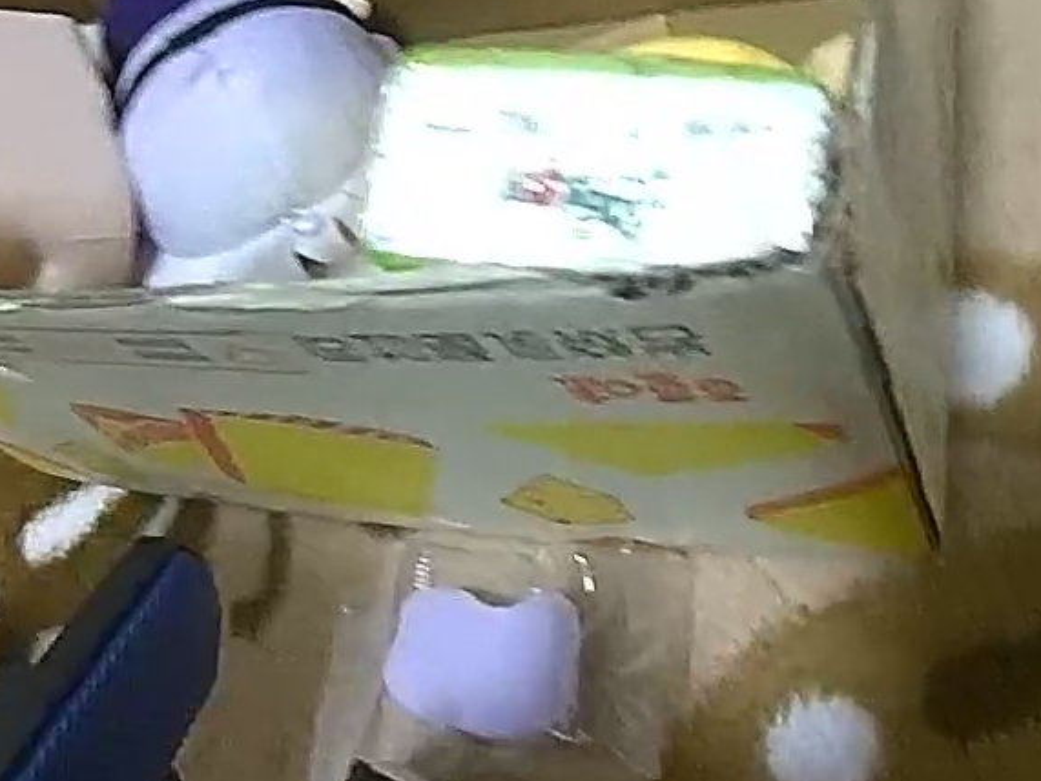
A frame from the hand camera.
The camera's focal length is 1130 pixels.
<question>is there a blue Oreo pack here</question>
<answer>no</answer>
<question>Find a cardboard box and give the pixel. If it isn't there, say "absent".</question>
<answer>[371, 420]</answer>
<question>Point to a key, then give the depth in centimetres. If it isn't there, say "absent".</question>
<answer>absent</answer>
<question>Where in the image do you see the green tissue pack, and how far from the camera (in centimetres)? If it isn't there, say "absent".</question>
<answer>[589, 165], 12.8 cm</answer>
